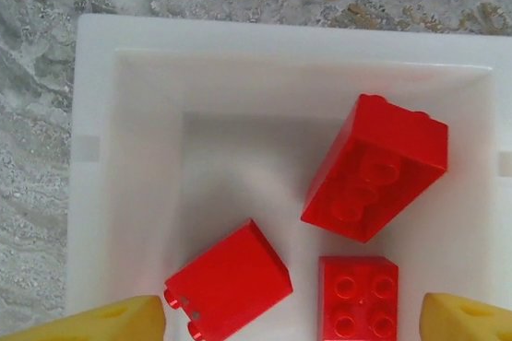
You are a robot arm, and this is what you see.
1. Picture the camera frozen in place: which way must the red oblong plastic brick near [358, 287] move to reach the horizontal centre of the image?
left
2. To be placed on the red lego near [386, 155], does the red oblong plastic brick near [358, 287] have to go down or up in the frame?
up
3. Can you tell me which way the gripper should slide sideways to line up with the red lego near [386, 155]?
right
4. If the camera-carrying gripper advances 0.025 m, do the fingertips stop short of the point even with the red lego near [386, 155]? True or false?
true
